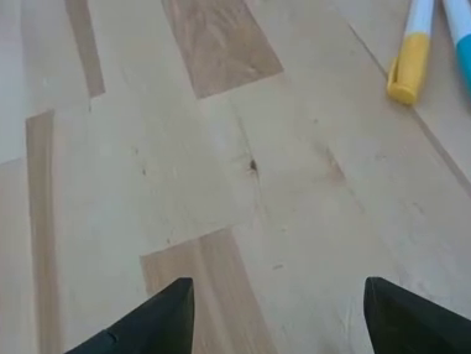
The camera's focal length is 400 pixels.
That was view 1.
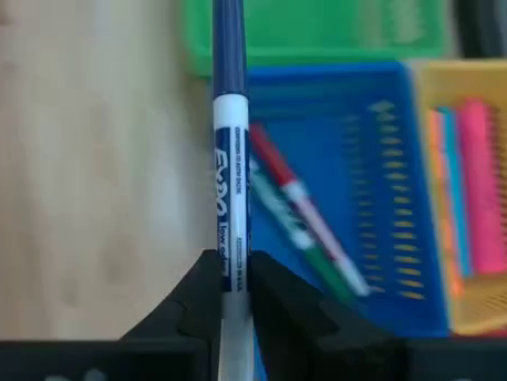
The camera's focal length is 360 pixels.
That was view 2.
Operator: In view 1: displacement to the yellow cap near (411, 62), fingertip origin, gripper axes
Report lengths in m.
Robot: right: 0.066 metres, up: 0.060 metres and forward: 0.099 metres
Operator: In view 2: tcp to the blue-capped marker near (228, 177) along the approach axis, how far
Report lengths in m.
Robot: ~0.006 metres
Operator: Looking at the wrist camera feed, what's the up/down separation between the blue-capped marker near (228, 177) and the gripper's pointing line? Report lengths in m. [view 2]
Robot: up: 0.025 metres
